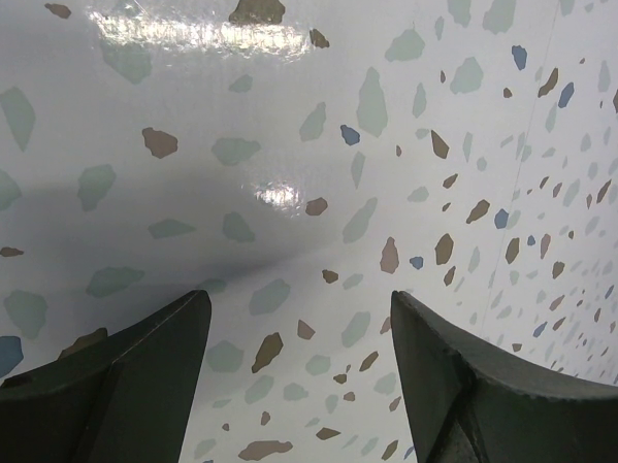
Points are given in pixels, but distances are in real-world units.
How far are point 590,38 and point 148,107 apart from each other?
0.802 ft

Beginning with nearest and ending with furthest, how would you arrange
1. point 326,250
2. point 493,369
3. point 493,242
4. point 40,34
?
1. point 493,369
2. point 40,34
3. point 326,250
4. point 493,242

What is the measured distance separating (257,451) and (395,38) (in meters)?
0.198

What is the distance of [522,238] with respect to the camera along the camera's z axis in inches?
10.27

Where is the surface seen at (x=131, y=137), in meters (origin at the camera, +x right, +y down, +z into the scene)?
(-0.053, -0.028, 0.121)

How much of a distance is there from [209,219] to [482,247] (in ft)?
0.558

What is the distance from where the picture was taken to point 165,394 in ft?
0.352

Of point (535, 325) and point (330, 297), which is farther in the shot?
point (535, 325)

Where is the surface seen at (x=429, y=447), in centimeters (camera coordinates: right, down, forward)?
(3.1, 5.5, 10.0)

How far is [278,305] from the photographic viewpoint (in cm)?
17.3

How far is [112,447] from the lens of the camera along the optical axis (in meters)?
0.080

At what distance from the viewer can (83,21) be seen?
10.6 cm

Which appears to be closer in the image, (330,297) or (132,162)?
(132,162)

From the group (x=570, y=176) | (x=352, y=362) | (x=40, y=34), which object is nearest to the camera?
(x=40, y=34)

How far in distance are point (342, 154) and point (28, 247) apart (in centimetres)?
11.1

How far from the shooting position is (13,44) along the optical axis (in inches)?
3.97

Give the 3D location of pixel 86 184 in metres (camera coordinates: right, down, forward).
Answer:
(-0.065, -0.014, 0.119)

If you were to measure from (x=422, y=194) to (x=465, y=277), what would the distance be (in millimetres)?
76

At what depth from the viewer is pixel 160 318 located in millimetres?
114

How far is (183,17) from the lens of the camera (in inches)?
4.61

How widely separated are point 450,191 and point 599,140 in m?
0.150

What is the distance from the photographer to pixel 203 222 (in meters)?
0.142

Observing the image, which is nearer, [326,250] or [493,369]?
[493,369]
